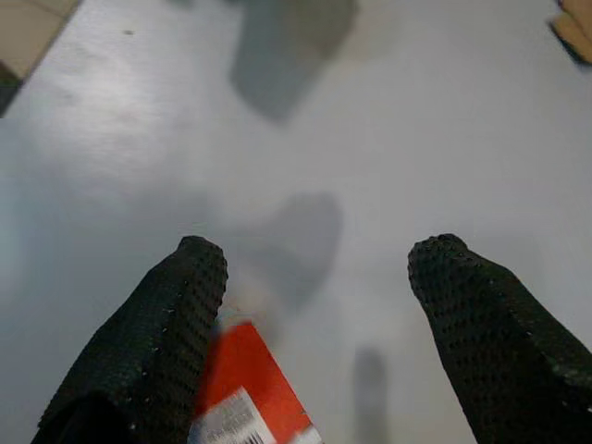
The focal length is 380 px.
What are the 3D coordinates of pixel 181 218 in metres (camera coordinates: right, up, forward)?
(-0.039, 0.000, 0.128)

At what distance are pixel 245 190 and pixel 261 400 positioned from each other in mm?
71

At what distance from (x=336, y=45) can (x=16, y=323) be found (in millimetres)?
160

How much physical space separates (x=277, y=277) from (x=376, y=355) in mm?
47

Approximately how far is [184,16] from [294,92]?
0.174ft

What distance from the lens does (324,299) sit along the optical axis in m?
0.138

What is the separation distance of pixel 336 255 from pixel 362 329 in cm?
2.9

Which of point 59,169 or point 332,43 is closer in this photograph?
point 59,169

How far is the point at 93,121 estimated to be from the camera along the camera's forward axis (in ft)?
0.414

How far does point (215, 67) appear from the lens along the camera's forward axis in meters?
0.148

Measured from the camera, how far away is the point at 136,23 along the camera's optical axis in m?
0.141

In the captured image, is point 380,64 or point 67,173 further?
point 380,64

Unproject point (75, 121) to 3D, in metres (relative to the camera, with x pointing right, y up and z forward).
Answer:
(-0.073, 0.033, 0.124)

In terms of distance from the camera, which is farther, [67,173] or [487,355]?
[67,173]

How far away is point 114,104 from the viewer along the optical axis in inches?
5.13

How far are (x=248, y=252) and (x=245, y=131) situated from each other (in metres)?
0.047

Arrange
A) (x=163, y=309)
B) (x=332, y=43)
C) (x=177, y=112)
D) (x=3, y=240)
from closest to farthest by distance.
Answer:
(x=163, y=309), (x=3, y=240), (x=177, y=112), (x=332, y=43)

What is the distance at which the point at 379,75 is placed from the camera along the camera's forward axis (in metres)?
0.175

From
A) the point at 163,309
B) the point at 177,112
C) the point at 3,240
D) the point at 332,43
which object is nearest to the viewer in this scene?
the point at 163,309

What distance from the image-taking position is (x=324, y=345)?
0.133 meters

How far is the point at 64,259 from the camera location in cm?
11.2

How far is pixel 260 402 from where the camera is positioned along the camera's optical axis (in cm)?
11.5

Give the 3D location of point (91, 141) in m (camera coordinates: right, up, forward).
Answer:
(-0.068, 0.026, 0.124)
